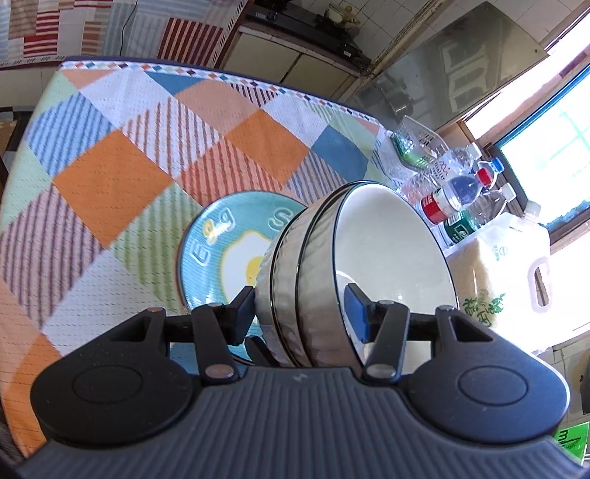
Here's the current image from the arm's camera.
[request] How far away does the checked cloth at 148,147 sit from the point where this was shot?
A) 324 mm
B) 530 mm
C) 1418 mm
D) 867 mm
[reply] A)
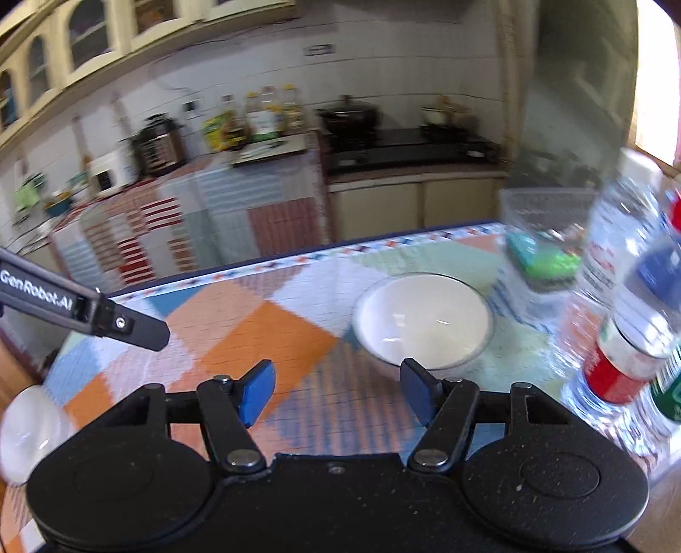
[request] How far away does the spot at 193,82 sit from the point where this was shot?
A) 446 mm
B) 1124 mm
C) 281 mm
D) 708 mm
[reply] B)
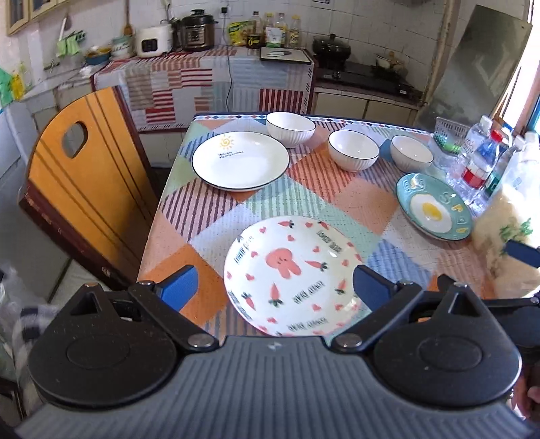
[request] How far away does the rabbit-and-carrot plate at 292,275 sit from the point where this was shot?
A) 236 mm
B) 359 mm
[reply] B)
